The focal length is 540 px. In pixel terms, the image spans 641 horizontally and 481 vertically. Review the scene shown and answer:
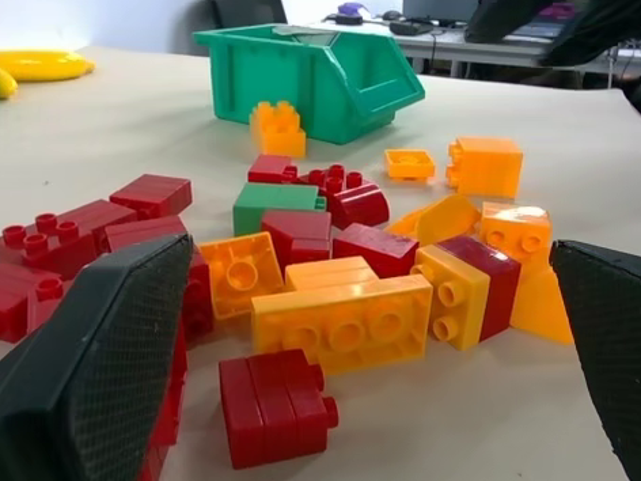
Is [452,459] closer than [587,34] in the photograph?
Yes

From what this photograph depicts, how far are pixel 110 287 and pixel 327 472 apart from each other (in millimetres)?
115

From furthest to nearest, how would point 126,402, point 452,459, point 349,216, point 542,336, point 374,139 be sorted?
point 374,139 → point 349,216 → point 542,336 → point 452,459 → point 126,402

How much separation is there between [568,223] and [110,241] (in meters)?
0.27

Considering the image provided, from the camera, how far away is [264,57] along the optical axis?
46.6 centimetres

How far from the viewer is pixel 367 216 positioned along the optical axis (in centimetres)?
30.5

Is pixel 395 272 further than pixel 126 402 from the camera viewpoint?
Yes

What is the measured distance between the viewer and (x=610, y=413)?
81 millimetres

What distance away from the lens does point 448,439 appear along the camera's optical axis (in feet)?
0.58

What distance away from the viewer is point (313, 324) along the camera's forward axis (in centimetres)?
18.7

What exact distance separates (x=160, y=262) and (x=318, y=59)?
39.3 centimetres

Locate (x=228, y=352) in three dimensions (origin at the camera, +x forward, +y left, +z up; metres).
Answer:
(0.211, 0.035, -0.044)

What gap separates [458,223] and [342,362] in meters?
0.11

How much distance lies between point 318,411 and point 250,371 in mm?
27

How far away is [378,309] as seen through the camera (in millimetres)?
191

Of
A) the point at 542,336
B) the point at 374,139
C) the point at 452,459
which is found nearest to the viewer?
the point at 452,459

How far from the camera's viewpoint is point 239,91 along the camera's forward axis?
0.50m

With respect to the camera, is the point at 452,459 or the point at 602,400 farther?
the point at 452,459

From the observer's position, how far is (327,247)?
226 mm

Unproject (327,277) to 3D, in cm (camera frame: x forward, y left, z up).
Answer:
(20.1, -0.3, -1.4)

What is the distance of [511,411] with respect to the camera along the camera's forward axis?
188 millimetres

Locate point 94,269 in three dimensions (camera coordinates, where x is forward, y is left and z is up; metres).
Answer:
(0.077, 0.032, -0.004)

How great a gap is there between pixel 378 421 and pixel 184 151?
1.046 feet
